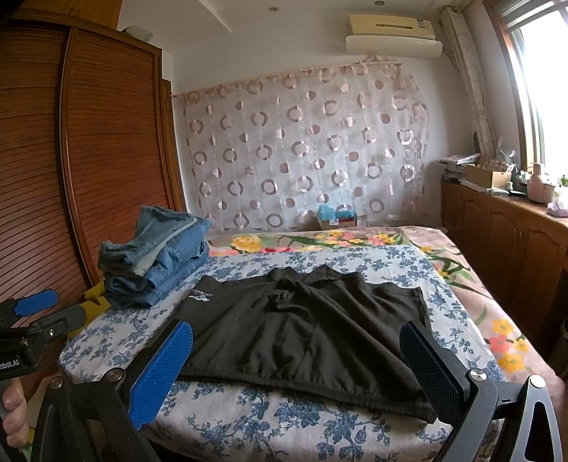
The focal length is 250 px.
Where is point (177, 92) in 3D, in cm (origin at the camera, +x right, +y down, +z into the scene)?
(-105.9, -138.8, 203.2)

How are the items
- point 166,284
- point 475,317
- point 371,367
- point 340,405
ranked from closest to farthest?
point 340,405, point 371,367, point 166,284, point 475,317

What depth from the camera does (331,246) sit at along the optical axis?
4.165 ft

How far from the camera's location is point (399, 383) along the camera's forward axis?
7.17 inches

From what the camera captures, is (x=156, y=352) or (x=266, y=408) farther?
(x=266, y=408)

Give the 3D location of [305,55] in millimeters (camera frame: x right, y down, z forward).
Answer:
(157, -1535, 1764)

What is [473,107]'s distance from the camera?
138.4cm

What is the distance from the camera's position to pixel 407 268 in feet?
1.413

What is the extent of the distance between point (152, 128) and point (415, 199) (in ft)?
6.640

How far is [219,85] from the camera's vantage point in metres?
1.950

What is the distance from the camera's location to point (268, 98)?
1924mm

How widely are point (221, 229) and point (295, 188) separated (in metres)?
0.807

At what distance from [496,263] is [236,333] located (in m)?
1.590

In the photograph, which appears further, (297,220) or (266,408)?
(297,220)

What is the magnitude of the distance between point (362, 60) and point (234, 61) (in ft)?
3.684

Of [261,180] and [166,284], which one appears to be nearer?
[166,284]

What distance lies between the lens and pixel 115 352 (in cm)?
28.3

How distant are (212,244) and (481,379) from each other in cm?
148.8

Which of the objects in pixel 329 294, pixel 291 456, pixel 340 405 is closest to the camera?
pixel 291 456

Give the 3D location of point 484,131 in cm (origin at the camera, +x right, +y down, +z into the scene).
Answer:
(153.3, -83.5, 135.7)

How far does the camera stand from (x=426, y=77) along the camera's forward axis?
1596 mm

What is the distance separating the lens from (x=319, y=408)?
0.618 feet

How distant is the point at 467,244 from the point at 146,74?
2.377 meters
